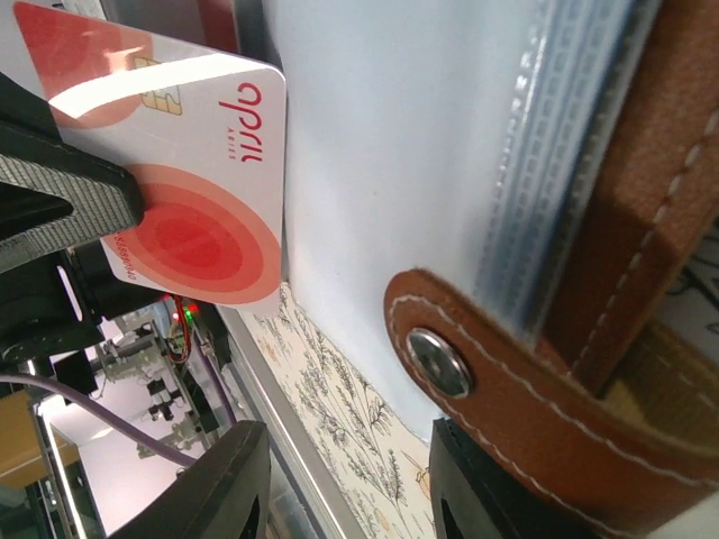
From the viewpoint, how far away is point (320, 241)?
0.116 m

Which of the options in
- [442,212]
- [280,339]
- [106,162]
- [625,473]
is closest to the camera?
[625,473]

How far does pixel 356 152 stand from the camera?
0.084 metres

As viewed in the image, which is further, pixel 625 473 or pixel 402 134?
pixel 402 134

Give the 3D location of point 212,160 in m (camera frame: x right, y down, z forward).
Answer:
(-0.033, -0.024, 0.107)

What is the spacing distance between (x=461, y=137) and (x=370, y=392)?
0.097 m

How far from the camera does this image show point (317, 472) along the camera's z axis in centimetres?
26.0

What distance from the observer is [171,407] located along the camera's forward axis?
3549 mm

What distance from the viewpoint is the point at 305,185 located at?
109 millimetres

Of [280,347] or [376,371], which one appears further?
[280,347]

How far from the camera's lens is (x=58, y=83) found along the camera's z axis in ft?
0.320

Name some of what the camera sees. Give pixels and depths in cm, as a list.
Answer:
- snap strap [498, 371]: 5.0 cm

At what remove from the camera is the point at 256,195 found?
11.4 cm

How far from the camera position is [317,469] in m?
0.259

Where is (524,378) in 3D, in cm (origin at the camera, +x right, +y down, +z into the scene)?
(1.7, 1.1, 4.9)

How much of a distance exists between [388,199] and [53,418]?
4109 mm

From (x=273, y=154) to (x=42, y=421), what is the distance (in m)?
4.025

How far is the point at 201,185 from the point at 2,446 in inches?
169.82
